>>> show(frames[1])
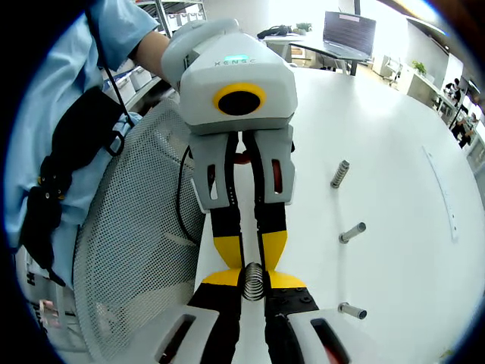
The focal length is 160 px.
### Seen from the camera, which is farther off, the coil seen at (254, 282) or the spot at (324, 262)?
the spot at (324, 262)

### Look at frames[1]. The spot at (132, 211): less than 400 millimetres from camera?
yes

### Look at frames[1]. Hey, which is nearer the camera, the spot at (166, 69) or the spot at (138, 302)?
the spot at (166, 69)

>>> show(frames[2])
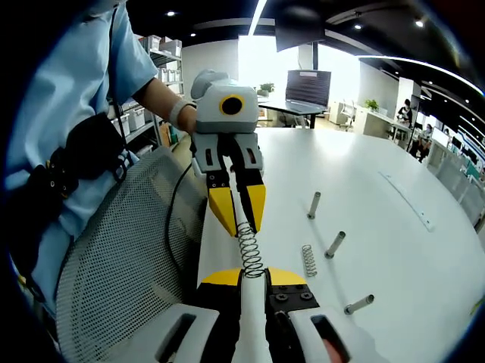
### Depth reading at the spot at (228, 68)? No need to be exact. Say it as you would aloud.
three thousand one hundred twenty-two millimetres

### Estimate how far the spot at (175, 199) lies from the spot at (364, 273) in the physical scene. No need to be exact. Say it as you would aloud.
three hundred seventy-five millimetres

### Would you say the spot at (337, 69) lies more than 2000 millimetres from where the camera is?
yes

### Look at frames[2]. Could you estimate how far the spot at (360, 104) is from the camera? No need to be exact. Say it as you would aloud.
three thousand three hundred forty-six millimetres

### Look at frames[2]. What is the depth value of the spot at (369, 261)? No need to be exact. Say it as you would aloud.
two hundred seven millimetres

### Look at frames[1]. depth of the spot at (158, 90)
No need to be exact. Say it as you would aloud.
one thousand four hundred two millimetres

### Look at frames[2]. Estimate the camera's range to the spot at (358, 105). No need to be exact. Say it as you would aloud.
three thousand one hundred thirty-six millimetres

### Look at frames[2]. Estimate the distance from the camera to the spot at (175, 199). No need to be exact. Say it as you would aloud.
two hundred ninety-seven millimetres

